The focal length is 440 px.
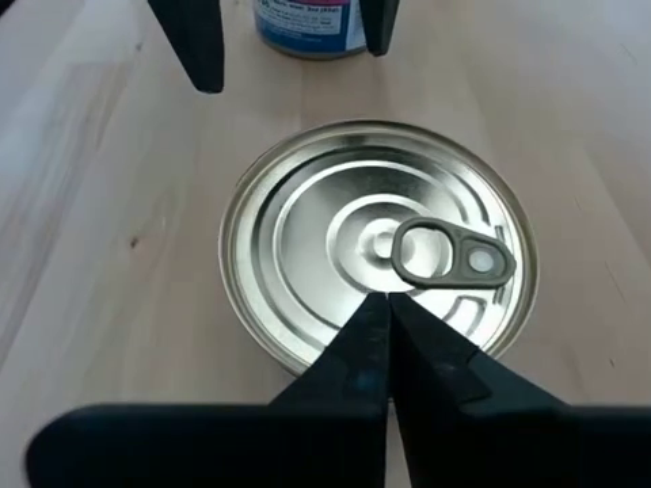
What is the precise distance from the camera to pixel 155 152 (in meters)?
0.192

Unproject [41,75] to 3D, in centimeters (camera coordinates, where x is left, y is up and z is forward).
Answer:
(13.9, 8.3, 22.1)

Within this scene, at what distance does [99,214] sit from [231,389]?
0.288ft

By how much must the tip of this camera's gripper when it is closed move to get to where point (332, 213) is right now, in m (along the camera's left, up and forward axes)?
(0.013, 0.027, 0.015)

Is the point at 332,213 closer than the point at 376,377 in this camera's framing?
No

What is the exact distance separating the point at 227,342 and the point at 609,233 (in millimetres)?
154

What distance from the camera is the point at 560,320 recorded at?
0.151 m

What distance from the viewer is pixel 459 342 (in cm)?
7.7

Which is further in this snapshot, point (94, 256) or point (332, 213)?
point (94, 256)

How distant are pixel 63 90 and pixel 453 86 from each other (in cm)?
19.2

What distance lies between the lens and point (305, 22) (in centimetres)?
22.6

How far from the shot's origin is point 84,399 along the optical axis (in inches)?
5.16

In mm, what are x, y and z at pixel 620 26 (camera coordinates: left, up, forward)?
(-188, 139, 273)

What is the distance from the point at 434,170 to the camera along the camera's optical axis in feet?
0.425

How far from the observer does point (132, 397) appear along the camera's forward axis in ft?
0.433

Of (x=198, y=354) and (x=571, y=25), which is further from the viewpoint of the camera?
(x=571, y=25)

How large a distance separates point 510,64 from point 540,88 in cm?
2.4

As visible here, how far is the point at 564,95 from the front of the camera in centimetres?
22.8

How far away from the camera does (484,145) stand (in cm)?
20.3

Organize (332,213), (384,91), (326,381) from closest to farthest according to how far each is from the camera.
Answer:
1. (326,381)
2. (332,213)
3. (384,91)

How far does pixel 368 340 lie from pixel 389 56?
20.6 centimetres

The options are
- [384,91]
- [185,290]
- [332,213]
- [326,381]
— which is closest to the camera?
[326,381]

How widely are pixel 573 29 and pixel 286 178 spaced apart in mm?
246

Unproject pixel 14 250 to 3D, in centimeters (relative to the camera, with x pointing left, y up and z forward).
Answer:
(11.0, -0.2, 16.1)

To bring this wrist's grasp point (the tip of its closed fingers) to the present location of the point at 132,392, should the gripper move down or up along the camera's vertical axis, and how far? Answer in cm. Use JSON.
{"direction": "down", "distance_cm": 2.5}

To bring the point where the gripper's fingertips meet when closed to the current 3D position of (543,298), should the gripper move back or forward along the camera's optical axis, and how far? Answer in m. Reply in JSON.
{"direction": "forward", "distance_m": 0.048}

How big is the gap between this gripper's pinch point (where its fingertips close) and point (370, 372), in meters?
0.041
